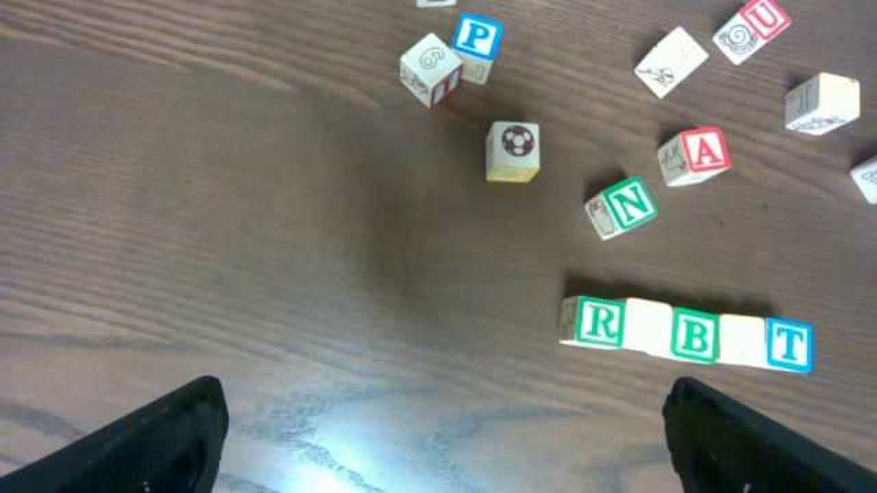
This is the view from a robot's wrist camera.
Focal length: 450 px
**Knock the red-lettered cube @ column 692, row 156 into the pale yellow-faced cube @ column 513, row 137: which way does the pale yellow-faced cube @ column 513, row 137 go on camera, left or right?
[1] left
[2] right**
1

**If the image were flipped vertically, which would be further left, the pale yellow-faced cube @ column 513, row 137 or the red-lettered cube @ column 692, row 156?
[1] the red-lettered cube
[2] the pale yellow-faced cube**
2

